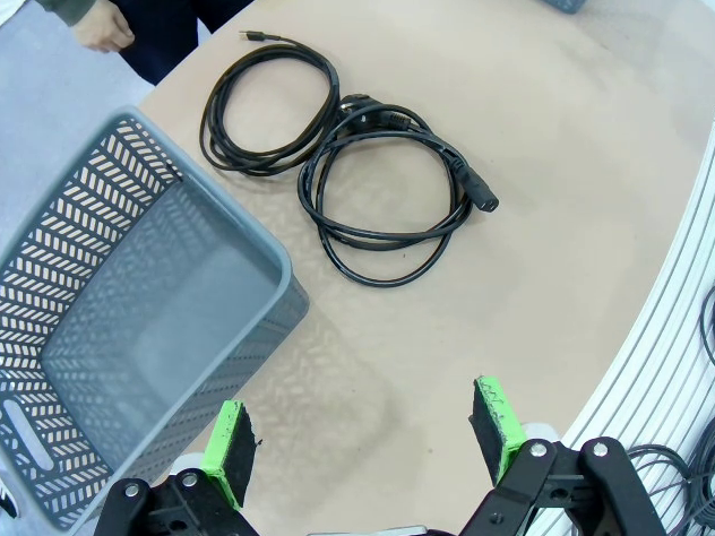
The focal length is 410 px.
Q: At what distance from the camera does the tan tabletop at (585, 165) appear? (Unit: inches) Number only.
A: 14.8
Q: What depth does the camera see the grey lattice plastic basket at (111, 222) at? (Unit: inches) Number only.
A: 14.1
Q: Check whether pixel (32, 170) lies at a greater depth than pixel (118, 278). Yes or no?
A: Yes.
